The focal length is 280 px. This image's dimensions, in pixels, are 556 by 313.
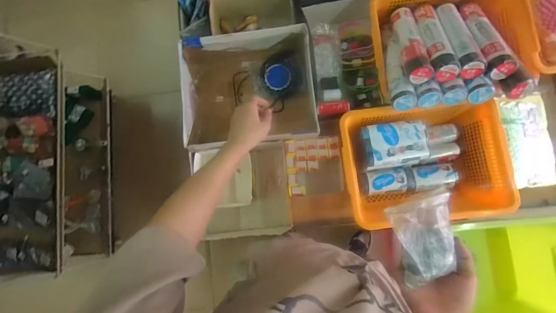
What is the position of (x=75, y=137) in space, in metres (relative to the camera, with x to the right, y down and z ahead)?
(-1.013, -0.094, 1.421)

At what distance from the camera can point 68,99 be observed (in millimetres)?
1358

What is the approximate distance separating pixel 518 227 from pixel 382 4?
36.71 inches

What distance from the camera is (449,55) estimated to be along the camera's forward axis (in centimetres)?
62.1

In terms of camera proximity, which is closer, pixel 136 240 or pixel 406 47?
pixel 136 240

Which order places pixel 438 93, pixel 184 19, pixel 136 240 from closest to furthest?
pixel 136 240, pixel 438 93, pixel 184 19

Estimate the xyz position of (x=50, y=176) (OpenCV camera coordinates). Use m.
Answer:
(-0.937, 0.081, 1.162)

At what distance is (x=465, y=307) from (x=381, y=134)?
0.40 metres

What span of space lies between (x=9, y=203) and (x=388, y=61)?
1.36 metres

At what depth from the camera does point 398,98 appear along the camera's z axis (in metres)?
0.63

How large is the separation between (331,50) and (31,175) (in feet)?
4.02

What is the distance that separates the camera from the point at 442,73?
1.999 feet

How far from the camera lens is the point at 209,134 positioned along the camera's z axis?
2.856 ft

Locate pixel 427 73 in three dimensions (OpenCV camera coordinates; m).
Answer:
(0.321, -0.179, 0.608)

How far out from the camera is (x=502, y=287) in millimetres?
1099

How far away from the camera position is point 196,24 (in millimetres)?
745

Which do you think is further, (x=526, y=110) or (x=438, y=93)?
(x=526, y=110)

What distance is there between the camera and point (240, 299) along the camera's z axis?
0.45m

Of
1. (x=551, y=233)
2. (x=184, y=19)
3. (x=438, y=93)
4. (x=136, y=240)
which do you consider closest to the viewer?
(x=136, y=240)

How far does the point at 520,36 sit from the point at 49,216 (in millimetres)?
1772

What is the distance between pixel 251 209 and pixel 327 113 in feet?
1.10

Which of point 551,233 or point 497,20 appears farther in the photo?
point 551,233

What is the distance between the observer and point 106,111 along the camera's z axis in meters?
1.50
